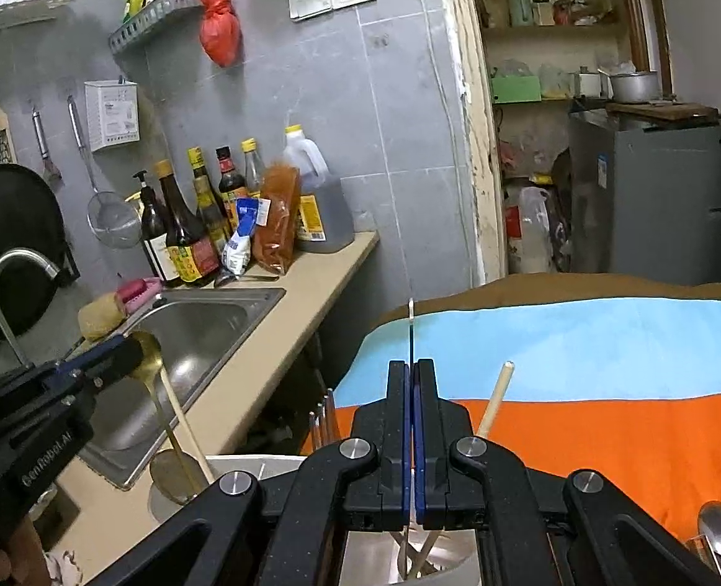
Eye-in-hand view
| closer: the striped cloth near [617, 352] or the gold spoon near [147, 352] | The gold spoon |
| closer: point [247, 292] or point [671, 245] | Point [247, 292] |
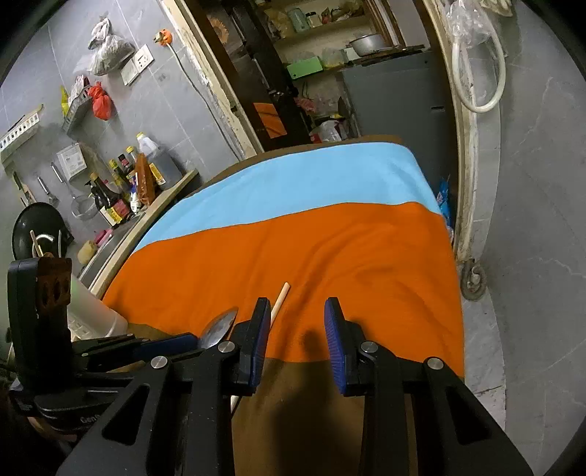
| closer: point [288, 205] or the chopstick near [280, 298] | The chopstick near [280, 298] |
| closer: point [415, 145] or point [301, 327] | Point [301, 327] |
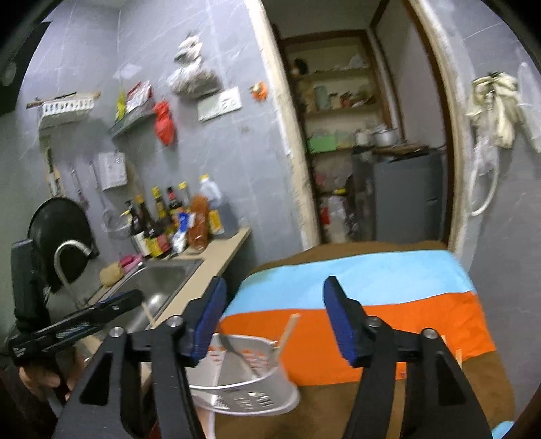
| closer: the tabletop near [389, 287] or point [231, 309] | The tabletop near [389, 287] |
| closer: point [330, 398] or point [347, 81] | Point [330, 398] |
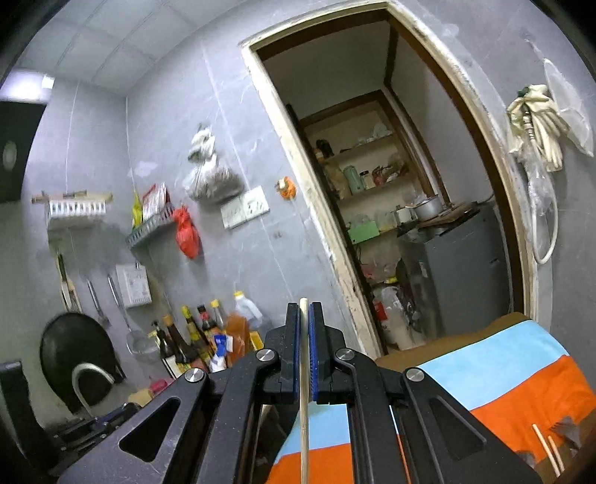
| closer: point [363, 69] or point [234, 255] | Point [234, 255] |
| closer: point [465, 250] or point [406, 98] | Point [465, 250] |
